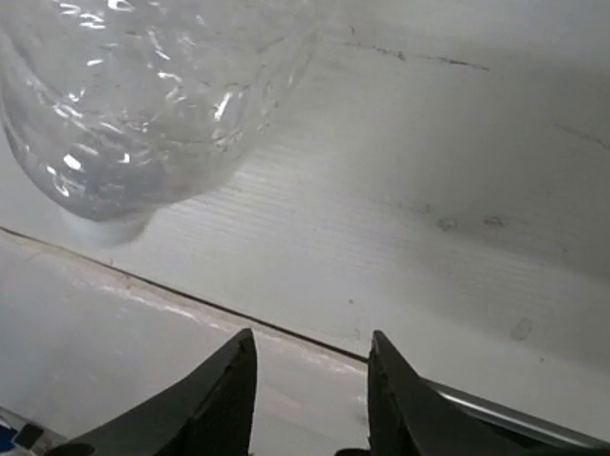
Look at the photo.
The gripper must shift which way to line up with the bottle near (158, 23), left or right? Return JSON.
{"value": "left"}

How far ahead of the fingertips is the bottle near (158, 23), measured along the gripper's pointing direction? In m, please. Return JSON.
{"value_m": 0.083}

